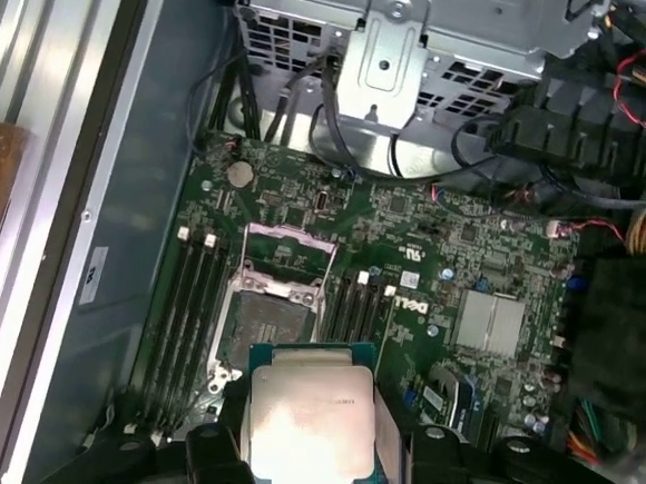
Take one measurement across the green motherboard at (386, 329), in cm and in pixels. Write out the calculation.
Actual size ~ 29.8 cm
Endpoints: (161, 273), (543, 369)
Apparent size = sqrt((543 - 161)**2 + (369 - 273)**2) = 394 px
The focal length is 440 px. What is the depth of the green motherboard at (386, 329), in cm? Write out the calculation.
Distance from the camera = focal length * actual size / apparent size = 440 * 29.8 / 394 = 33.3 cm
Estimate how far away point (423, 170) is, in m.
0.356
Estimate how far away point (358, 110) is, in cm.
26.3
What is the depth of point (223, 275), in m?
0.335
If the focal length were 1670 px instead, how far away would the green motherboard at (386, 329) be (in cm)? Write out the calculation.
Distance from the camera = focal length * actual size / apparent size = 1670 * 29.8 / 394 = 126.3 cm
